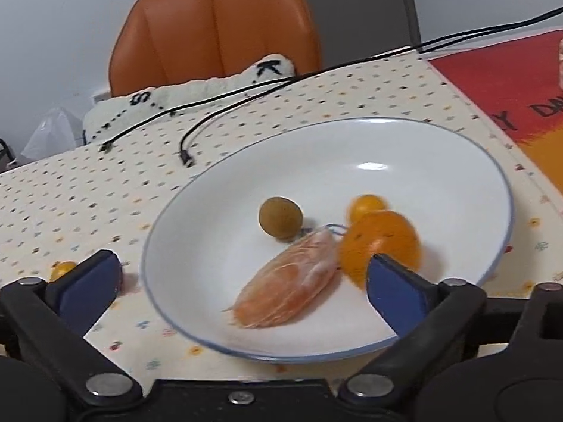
Would pulling the orange near (378,231) toward the yellow fruit near (279,215) mean dragging it to the right in the image?

no

In the camera's view, should the gripper head left or right to get from the orange near (378,231) to the yellow fruit near (279,215)?

left

